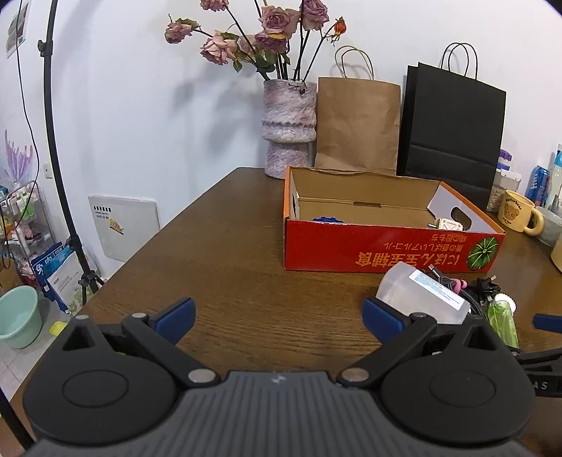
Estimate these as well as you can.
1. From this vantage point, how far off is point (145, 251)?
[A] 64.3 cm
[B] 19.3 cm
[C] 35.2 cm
[C]
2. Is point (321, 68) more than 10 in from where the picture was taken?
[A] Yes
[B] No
[A]
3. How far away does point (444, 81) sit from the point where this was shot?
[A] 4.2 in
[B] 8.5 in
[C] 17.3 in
[C]
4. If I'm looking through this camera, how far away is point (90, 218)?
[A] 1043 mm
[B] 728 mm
[A]
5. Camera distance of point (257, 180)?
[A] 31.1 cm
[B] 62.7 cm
[B]
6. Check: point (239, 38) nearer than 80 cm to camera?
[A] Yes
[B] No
[A]
